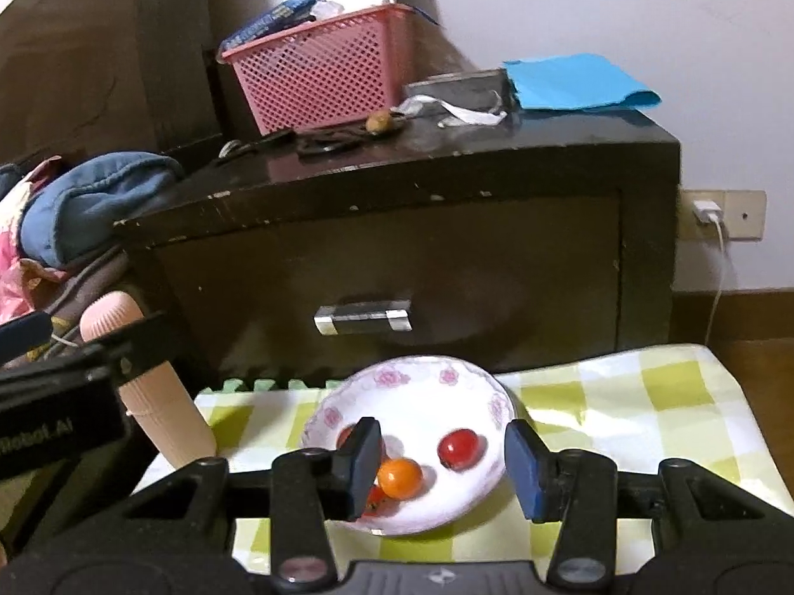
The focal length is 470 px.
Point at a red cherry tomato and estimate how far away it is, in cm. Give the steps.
Pixel: (461, 448)
Edge pixels: (447, 468), (474, 431)
Size in the image = sqrt((474 - 447)**2 + (468 - 431)**2) = 46 px
True size ~ 3.7 cm
Distance from the camera = focal length * true size / size in the image = 470 * 3.7 / 46 = 37.8 cm
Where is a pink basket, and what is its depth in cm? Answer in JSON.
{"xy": [324, 70], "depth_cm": 53.9}
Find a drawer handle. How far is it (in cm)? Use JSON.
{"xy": [363, 319], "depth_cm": 42.5}
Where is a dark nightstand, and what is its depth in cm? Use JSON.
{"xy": [438, 235], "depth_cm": 38.7}
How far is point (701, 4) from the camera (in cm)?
53.8
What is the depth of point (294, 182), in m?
0.372
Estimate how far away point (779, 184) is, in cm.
66.7
